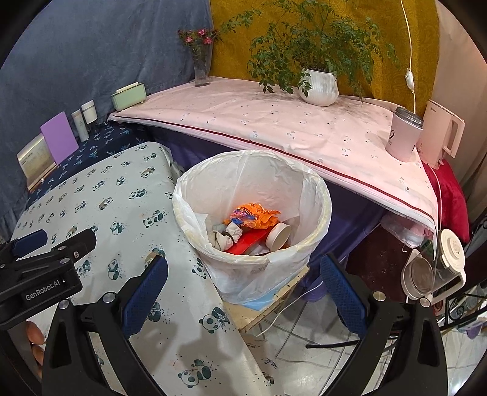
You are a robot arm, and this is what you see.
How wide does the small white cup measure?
It's about 2.6 inches across.
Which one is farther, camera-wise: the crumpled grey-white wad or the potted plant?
The potted plant is more distant.
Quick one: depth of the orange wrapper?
About 15.9 inches from the camera.
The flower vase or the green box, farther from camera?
The flower vase is farther.
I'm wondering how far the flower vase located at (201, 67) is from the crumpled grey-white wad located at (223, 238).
Around 42.2 inches.
